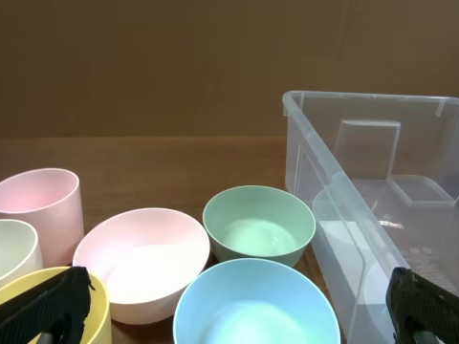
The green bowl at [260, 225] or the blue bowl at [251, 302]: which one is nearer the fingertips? blue bowl
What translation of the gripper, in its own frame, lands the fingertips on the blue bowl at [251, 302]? right 0.010 m, then down 0.155 m, then forward 0.128 m
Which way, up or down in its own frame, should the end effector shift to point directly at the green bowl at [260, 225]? down
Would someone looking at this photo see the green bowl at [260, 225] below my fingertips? no
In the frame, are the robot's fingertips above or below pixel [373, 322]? above
